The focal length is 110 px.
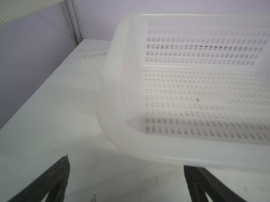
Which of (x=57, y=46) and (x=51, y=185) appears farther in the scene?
(x=57, y=46)

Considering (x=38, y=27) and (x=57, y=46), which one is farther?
(x=57, y=46)

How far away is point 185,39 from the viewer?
0.798 feet

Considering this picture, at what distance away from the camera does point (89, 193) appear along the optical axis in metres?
0.130

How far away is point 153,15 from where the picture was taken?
0.219 m

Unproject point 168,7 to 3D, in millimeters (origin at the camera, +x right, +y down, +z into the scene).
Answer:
(98, -258, 339)

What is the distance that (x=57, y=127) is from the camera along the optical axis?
0.181 meters

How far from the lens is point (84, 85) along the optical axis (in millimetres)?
248

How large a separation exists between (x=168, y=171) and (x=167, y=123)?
0.066 metres

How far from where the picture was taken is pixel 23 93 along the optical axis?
0.801 feet

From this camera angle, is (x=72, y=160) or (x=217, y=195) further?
(x=72, y=160)

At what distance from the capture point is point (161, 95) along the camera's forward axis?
0.229 m

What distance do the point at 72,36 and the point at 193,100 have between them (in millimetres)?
433

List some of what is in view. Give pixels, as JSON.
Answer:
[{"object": "white perforated basket", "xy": [196, 153]}]

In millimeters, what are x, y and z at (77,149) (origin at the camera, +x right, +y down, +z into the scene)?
(-84, 66, 161)

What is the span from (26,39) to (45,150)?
0.810 ft

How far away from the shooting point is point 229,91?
24.0cm

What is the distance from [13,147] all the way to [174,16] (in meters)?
0.342
